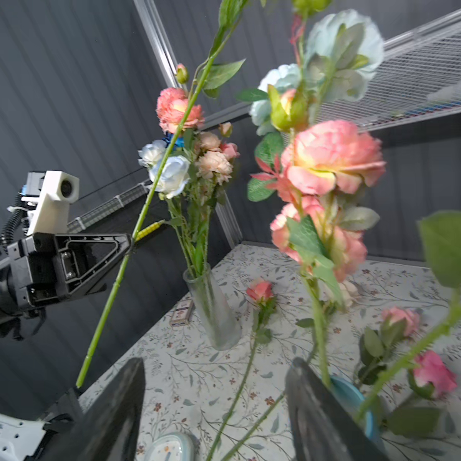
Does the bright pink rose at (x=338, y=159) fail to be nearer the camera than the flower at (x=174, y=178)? No
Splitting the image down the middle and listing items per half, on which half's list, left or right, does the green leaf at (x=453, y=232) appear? Right
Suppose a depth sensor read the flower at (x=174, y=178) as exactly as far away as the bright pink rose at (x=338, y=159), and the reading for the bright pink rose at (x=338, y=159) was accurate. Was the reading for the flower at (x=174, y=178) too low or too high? Too low
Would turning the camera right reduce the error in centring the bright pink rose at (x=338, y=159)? Yes
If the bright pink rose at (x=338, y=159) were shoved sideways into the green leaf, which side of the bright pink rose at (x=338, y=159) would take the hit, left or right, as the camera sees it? Right
